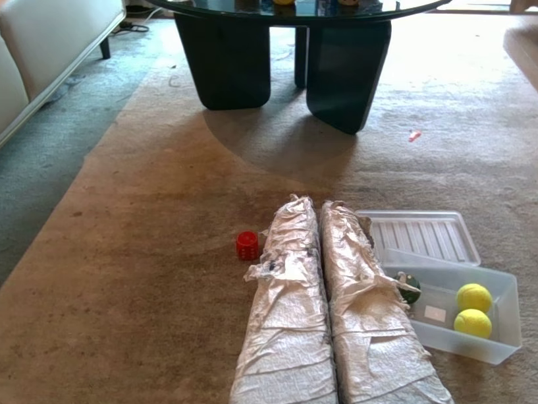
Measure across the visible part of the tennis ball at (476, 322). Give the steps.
Physical size ≈ 6.4 cm
Opposite edges: (456, 317), (491, 326)
Apparent size = sqrt((491 - 456)^2 + (326 - 317)^2) = 36 px
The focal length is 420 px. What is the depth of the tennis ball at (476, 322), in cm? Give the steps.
Distance from the camera = focal length * physical size / apparent size = 420 * 6.4 / 36 = 74.7 cm
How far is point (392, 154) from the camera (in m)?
1.28
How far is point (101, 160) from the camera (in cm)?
125.8
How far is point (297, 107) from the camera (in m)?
1.48
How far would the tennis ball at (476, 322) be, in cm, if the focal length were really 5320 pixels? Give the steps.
Distance from the camera = focal length * physical size / apparent size = 5320 * 6.4 / 36 = 945.8 cm
